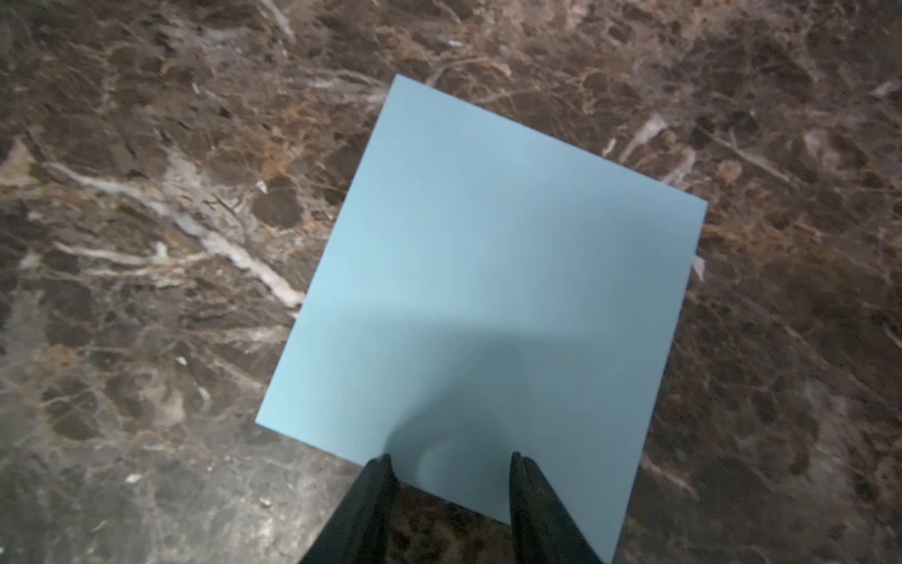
breadth of the paper: 12.1 cm
camera range to the paper: 10.8 cm
